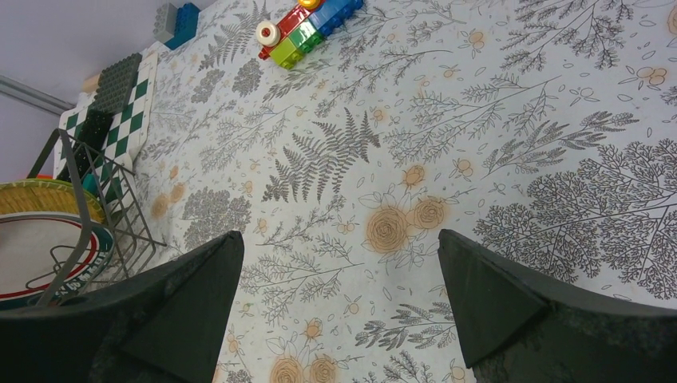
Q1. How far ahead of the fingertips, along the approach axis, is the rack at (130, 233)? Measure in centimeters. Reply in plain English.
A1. I'd say 15.5 centimetres.

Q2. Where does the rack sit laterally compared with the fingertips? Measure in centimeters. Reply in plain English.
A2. Close to 26.2 centimetres left.

